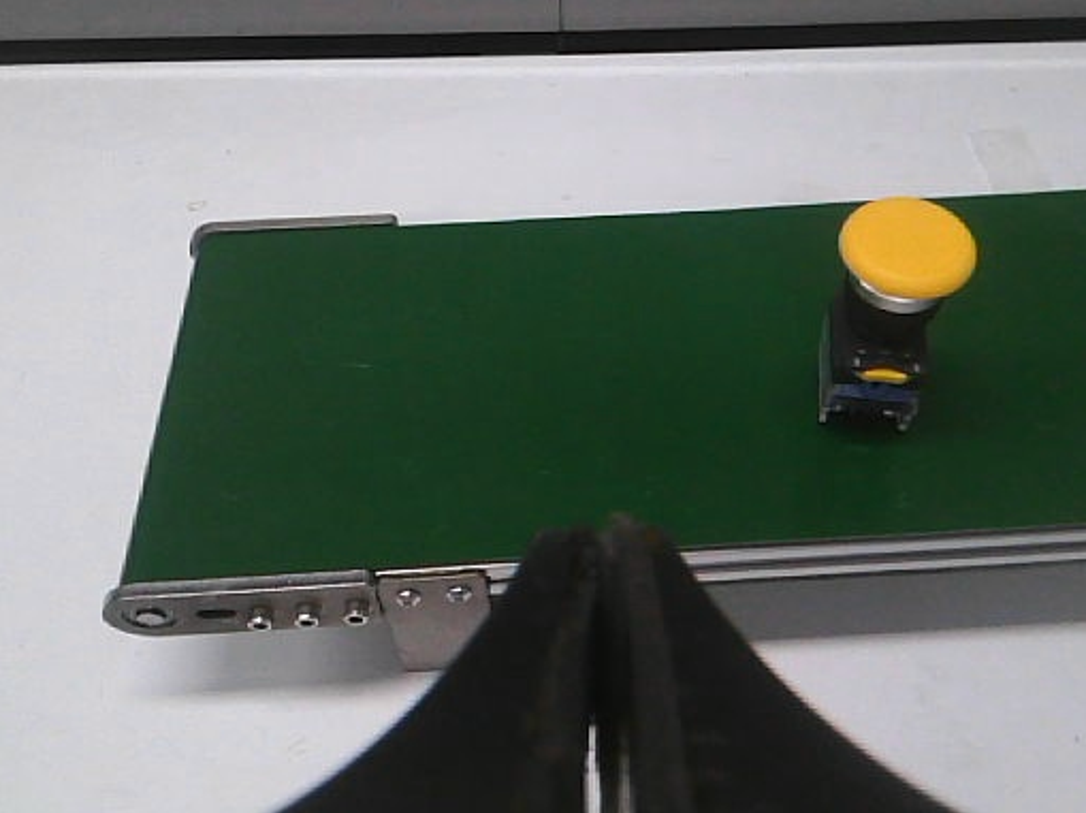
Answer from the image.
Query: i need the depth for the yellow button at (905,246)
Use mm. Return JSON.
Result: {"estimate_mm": 306}
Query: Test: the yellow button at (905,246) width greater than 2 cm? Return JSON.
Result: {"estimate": true}
